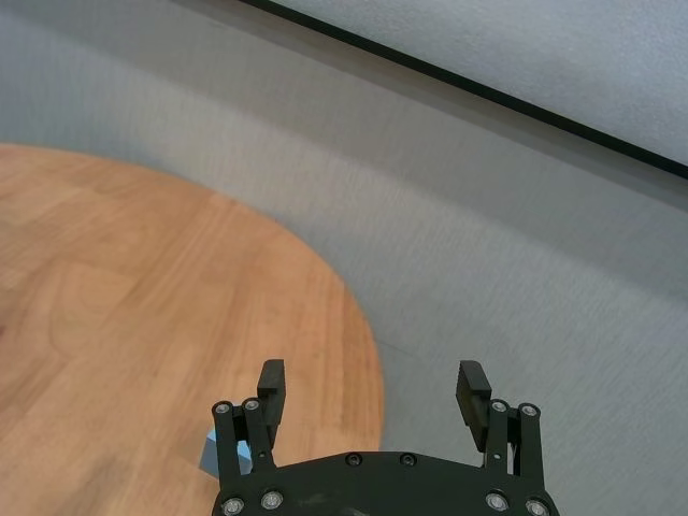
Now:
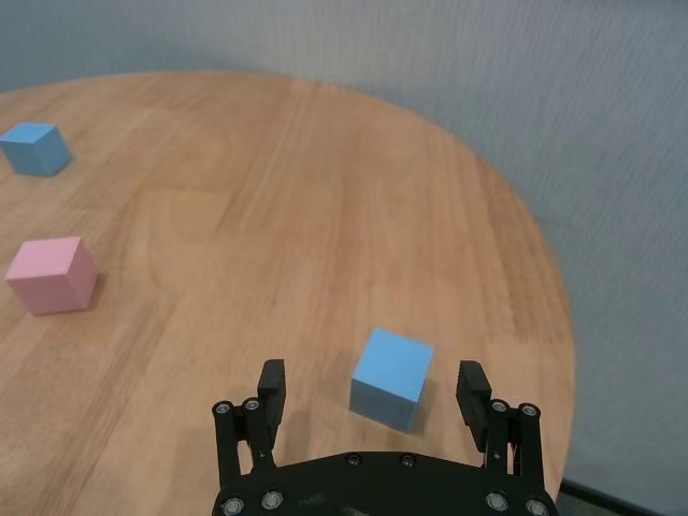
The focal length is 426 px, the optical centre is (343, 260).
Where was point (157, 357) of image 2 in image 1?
[39, 405]
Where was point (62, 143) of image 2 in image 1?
out of view
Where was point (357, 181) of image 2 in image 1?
[247, 289]
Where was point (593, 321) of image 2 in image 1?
[428, 443]
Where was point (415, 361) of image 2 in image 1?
hidden
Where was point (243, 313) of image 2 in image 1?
[126, 379]
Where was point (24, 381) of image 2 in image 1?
out of view
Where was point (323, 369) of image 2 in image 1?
[184, 433]
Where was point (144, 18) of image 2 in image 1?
[94, 111]
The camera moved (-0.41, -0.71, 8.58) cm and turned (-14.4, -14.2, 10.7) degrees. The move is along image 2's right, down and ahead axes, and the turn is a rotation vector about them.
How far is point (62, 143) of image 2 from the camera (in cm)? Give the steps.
Same point in image 1: out of view, so can't triangulate
Estimated depth ≈ 34.4 cm
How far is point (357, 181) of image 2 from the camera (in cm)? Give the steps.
Same point in image 1: (247, 289)
Lens distortion: small
With the camera's turn undone = (247, 289) rotated by (14.4, 14.2, -10.7) degrees = (351, 189)
Parallax in y = 189 - 181 = 8 px, too small to triangulate
Estimated depth ≈ 34.3 cm
